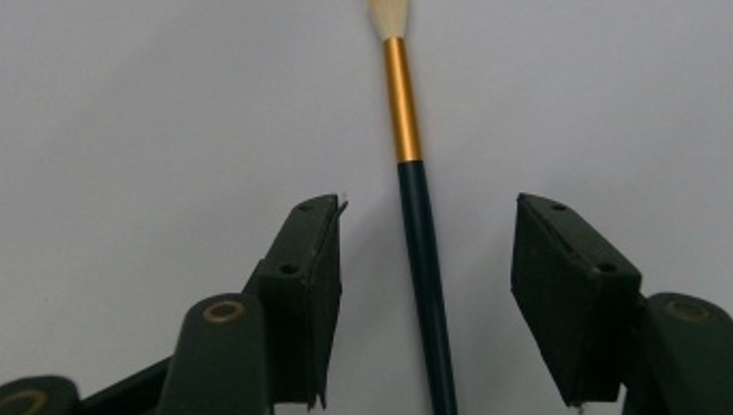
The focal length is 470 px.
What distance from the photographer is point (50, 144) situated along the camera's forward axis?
0.14m

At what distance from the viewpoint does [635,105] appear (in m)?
0.13

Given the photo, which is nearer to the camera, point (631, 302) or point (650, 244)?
point (631, 302)

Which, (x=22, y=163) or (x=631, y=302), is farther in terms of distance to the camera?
(x=22, y=163)

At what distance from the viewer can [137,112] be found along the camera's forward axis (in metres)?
0.14

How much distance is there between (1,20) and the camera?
0.478ft

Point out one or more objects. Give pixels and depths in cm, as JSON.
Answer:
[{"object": "thin paintbrush", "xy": [419, 227], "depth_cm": 12.8}]

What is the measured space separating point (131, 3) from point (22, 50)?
0.04 meters

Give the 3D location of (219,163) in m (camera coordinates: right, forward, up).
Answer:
(-0.043, 0.137, 0.013)

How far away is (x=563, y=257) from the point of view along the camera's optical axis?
3.05 inches

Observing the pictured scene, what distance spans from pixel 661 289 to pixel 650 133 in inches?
1.72

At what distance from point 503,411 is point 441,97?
0.09 metres

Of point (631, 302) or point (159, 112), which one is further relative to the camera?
point (159, 112)

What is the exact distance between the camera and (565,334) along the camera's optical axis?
78mm

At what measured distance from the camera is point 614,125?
12.9cm

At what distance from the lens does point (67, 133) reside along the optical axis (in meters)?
0.14

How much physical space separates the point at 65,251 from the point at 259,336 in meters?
0.10

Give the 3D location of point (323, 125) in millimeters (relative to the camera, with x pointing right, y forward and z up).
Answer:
(-12, 135, 24)
